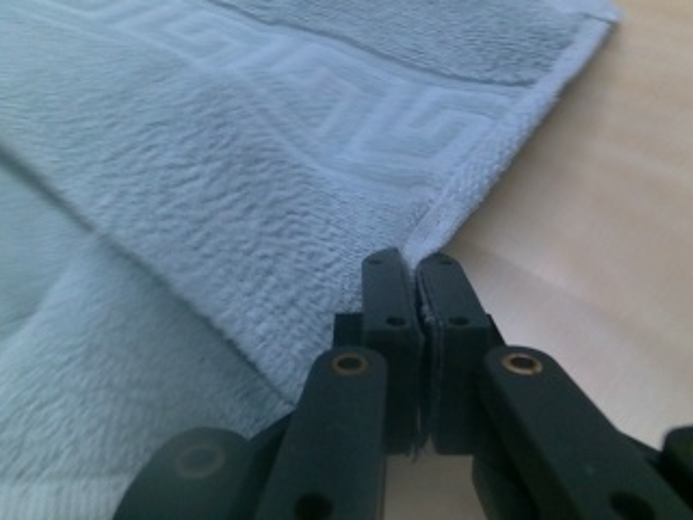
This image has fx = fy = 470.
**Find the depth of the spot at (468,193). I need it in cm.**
11cm

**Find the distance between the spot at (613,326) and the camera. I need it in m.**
0.11m

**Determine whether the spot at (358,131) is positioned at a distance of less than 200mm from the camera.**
yes

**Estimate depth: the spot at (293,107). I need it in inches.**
6in

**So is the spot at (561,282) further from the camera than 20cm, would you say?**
no

